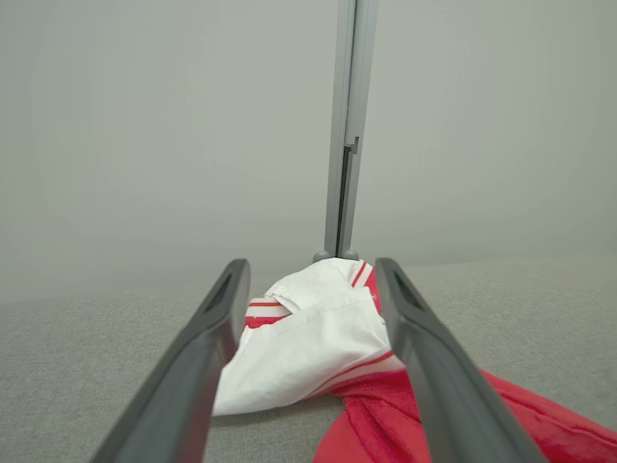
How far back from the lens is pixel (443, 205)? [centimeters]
74.7 cm

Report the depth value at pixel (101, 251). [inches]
25.6 in

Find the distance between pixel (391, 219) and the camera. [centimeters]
74.2 cm

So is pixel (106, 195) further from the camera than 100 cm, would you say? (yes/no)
no

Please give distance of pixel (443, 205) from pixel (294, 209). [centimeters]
36.0 cm

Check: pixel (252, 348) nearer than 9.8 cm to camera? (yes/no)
no

